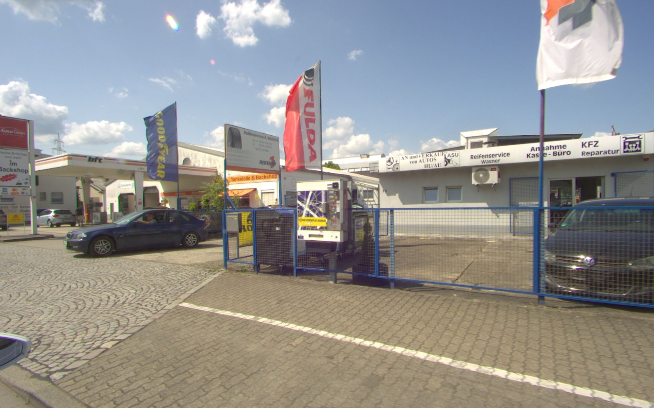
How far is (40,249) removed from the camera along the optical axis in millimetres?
12033

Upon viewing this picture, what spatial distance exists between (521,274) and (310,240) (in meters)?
4.38

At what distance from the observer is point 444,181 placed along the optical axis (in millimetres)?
14077

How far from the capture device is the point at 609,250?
399cm

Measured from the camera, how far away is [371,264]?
6.14 m

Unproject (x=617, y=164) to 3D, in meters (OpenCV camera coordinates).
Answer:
(9.65, -1.47, 11.14)

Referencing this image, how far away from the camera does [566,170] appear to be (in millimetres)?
11882

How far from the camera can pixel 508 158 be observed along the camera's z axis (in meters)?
12.2

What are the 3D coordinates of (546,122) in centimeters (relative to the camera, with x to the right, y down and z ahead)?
(282, -109, 432)

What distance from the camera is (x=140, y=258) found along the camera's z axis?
9.36 m

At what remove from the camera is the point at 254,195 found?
29.8 m

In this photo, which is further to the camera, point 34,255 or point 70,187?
point 70,187

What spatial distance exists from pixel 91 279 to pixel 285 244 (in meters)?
4.01

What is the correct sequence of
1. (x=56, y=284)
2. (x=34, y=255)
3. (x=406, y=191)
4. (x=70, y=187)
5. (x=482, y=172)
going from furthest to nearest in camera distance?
(x=70, y=187) > (x=406, y=191) > (x=482, y=172) > (x=34, y=255) > (x=56, y=284)

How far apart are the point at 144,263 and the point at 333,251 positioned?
5.43m

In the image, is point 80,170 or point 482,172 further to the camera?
point 80,170

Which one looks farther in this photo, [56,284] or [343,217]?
[56,284]

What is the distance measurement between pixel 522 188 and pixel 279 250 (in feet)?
33.7

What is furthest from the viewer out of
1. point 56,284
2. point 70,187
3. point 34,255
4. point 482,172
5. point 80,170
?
point 70,187

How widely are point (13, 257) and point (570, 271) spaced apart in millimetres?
14010

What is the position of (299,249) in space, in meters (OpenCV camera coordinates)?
(-0.62, 0.83, 7.48)

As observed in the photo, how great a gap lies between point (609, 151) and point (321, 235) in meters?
10.5

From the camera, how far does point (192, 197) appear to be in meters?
34.4
